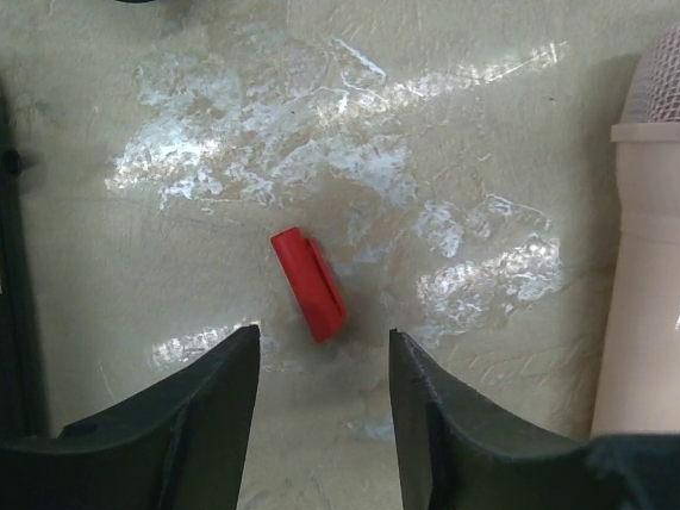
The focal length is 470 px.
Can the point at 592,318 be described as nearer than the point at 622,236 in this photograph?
No

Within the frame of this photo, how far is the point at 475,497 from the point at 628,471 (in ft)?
0.107

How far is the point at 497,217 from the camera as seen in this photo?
0.550ft

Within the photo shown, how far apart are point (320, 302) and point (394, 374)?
0.129 feet

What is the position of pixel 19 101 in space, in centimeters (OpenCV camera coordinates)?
(-11.4, -5.4, 16.6)

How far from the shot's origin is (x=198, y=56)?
0.162 meters

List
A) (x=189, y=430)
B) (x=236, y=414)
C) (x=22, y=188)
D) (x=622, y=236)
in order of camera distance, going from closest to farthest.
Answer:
(x=189, y=430) → (x=236, y=414) → (x=622, y=236) → (x=22, y=188)

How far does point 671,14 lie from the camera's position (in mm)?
154

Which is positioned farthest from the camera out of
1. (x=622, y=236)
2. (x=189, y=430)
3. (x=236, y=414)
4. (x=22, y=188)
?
(x=22, y=188)

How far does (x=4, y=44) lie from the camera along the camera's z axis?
16.3 centimetres

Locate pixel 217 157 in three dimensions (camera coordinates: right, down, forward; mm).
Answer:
(-44, -35, 167)

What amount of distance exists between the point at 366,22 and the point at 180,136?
76 mm

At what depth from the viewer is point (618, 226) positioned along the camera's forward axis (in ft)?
0.547

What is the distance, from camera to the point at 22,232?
173mm

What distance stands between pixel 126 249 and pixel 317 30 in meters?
0.105

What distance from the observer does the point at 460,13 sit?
0.512 ft

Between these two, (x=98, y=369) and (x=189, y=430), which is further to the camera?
(x=98, y=369)

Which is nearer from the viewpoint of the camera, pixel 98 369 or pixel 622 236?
pixel 622 236

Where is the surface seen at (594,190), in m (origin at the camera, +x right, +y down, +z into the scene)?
(0.092, -0.023, 0.165)

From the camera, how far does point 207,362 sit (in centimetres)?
10.7

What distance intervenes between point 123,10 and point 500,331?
17.7cm

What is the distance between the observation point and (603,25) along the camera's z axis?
155 millimetres

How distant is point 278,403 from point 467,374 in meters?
0.075
